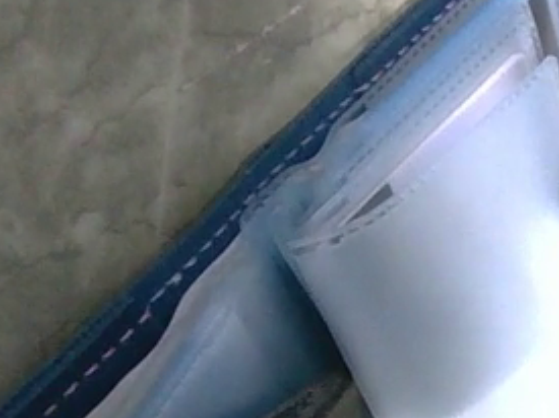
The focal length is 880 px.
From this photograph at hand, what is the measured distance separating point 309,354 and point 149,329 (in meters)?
0.028

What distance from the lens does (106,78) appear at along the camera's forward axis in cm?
11.0

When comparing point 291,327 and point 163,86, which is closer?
point 163,86

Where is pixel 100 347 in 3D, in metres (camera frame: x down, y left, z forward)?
(0.018, 0.022, 0.119)

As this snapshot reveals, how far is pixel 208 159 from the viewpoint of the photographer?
0.401 feet

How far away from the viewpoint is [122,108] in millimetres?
112

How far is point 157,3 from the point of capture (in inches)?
4.37

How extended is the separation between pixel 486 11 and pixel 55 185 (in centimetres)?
7.4

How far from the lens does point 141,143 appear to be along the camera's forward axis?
0.378 feet

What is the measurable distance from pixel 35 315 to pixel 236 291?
0.026 metres

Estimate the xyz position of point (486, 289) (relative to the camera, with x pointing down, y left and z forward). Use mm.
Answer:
(13, -34, 141)

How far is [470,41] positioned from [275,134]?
3.8 cm

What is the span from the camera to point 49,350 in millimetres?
116

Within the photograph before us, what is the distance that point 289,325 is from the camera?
13.5 cm

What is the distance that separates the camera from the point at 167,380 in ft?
0.409

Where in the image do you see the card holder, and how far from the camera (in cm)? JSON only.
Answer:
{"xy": [249, 203], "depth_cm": 12.7}
